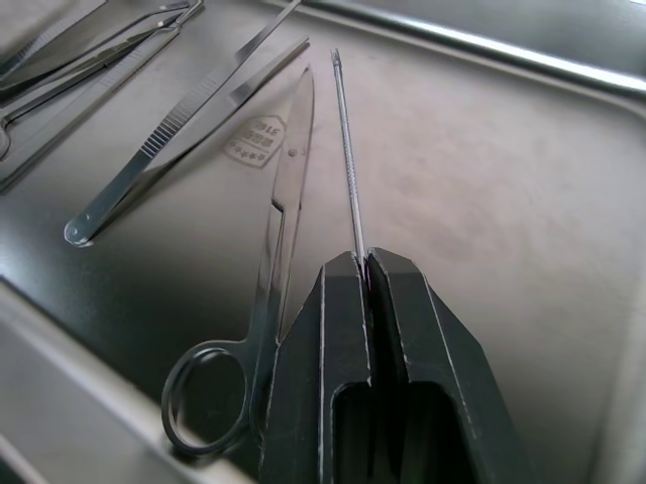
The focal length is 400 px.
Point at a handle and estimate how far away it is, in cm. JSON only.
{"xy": [205, 350], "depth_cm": 9.9}
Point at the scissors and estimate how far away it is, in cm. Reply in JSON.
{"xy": [254, 352], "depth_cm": 9.6}
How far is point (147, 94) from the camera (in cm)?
16.7
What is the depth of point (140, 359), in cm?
10.0
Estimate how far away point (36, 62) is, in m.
0.182
